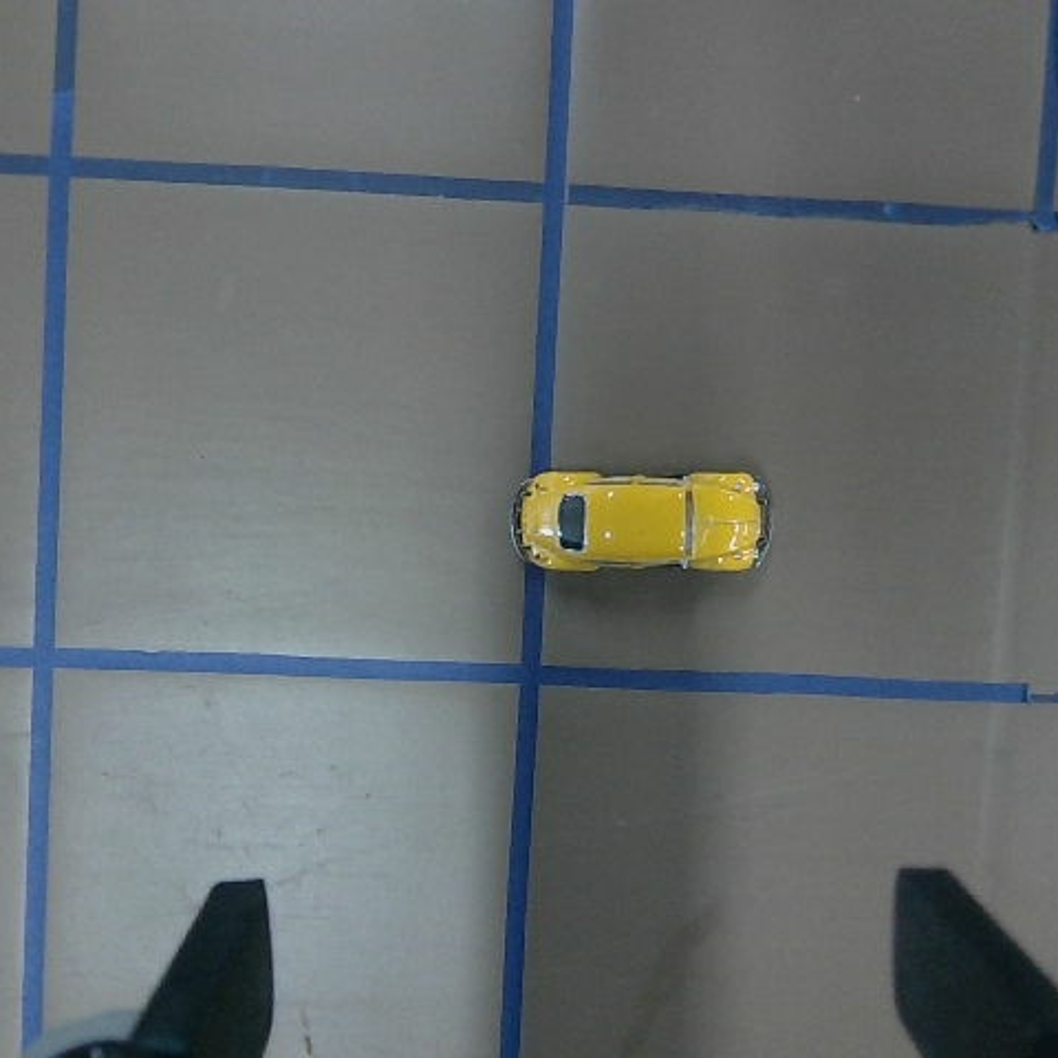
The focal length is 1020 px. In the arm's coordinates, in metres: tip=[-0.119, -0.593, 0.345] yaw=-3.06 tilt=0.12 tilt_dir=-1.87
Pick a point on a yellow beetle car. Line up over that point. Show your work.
Yellow beetle car: pixel (580, 519)
Going straight down, the gripper lands at: (495, 646)
Gap right in the image ~ 0.040 m
Gap up in the image ~ 0.063 m
Image right, in the arm's axes = (cos(yaw), sin(yaw)) = (cos(-3.06), sin(-3.06)) = (-0.997, -0.082)
Image up, in the arm's axes = (-sin(yaw), cos(yaw)) = (0.082, -0.997)
Move = gap right * image right + gap up * image up = 0.040 * (-0.997, -0.082) + 0.063 * (0.082, -0.997) = (-0.035, -0.066) m
New position = tip + move = (-0.119, -0.593) + (-0.035, -0.066) = (-0.154, -0.659) m
Distance to move = sqrt((-0.035)**2 + (-0.066)**2) = 0.075 m
Lined up already (within 0.02 m)? 0.075 >= 0.02, so no
